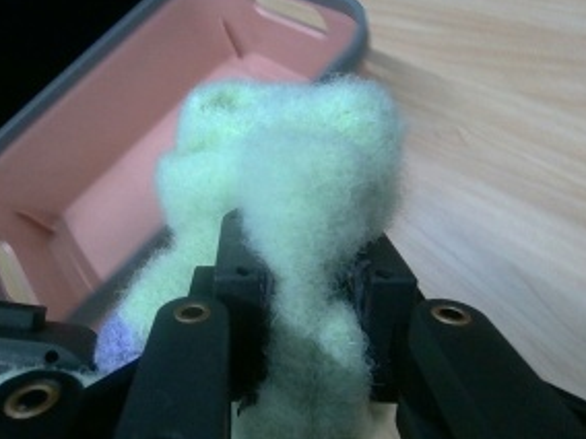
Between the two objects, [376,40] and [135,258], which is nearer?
[135,258]

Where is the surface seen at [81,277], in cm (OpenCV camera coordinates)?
(-16.5, 4.5, 33.5)

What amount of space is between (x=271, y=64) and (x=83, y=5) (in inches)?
8.72

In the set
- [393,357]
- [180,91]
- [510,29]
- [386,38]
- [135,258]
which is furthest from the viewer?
[180,91]

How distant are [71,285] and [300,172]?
31.2 centimetres

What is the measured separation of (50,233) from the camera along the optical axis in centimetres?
36.4

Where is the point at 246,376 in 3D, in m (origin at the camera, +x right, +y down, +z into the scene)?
(-0.008, 0.027, 0.077)

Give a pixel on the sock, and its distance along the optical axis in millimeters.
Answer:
(289,163), 78 millimeters

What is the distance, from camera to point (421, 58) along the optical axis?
343 millimetres

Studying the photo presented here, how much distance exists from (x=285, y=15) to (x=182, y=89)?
120mm

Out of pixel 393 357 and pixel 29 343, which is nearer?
pixel 393 357

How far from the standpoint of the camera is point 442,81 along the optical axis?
0.327m

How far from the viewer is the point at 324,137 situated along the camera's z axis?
8.2 cm

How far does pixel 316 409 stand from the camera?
7.6 centimetres

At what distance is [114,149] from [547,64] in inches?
13.07

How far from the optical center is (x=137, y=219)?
0.347m

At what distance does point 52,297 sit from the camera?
11.69 inches

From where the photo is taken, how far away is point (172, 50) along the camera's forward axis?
371mm
